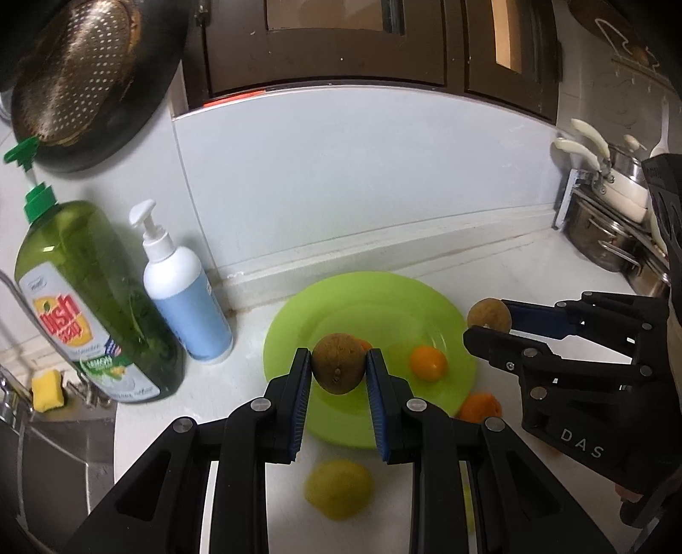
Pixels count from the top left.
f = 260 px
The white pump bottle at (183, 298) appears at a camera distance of 19.8 centimetres.
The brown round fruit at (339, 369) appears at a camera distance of 10.8 centimetres.
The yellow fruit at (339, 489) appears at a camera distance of 13.5 centimetres.
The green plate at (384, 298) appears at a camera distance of 31.6 centimetres.
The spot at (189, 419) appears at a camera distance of 6.7 centimetres.
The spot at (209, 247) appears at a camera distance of 27.6 centimetres.
